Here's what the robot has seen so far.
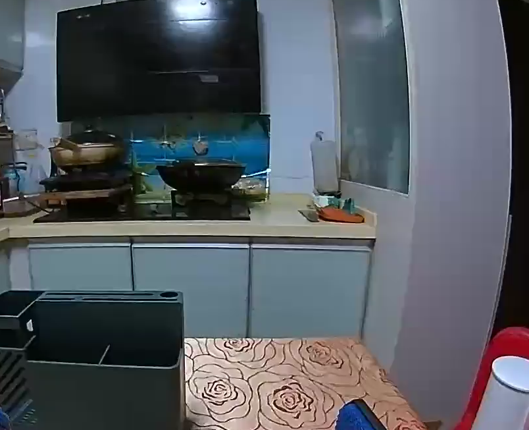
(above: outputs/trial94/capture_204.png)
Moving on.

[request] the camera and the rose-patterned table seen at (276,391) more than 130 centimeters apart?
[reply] no
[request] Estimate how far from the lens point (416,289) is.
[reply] ~99 centimeters
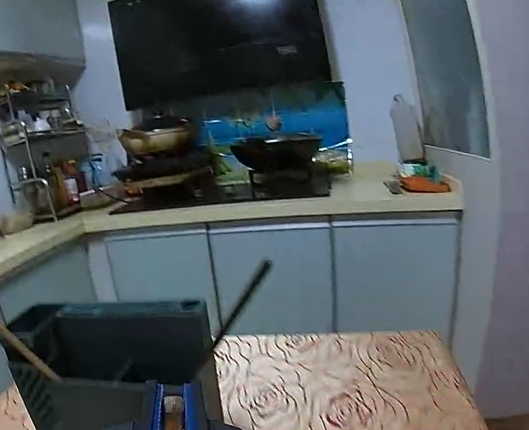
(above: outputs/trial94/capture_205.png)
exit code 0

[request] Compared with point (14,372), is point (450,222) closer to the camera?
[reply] no
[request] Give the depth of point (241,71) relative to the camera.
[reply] ~153 centimeters
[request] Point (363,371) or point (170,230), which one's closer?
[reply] point (363,371)
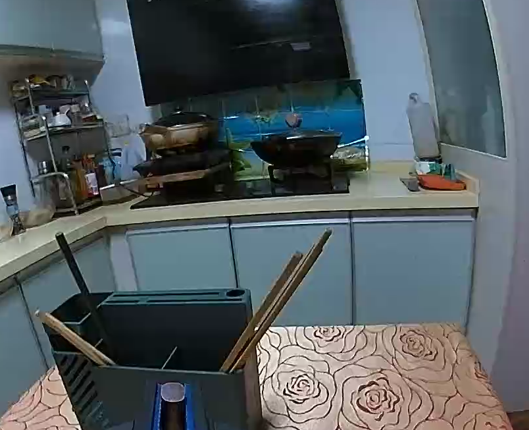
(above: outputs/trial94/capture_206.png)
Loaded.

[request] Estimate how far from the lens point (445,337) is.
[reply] ~57 centimeters
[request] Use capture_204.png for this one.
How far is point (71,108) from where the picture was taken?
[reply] ~154 centimeters
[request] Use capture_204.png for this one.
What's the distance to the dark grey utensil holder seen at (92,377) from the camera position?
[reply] ~34 centimeters
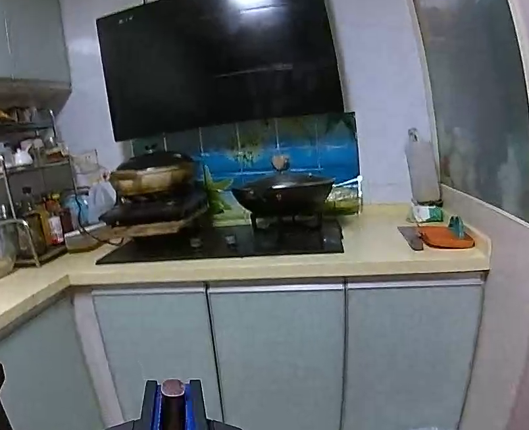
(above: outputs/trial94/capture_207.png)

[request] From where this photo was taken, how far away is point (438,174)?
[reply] ~140 centimeters
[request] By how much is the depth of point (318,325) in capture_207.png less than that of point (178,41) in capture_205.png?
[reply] 49 centimeters
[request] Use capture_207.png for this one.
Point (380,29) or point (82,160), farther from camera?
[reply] point (82,160)
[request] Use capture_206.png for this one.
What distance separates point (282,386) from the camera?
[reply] ~49 centimeters
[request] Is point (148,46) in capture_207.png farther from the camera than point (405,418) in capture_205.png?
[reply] yes
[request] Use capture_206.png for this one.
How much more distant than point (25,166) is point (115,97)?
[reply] ~36 centimeters
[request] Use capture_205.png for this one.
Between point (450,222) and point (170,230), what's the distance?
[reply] ~84 centimeters
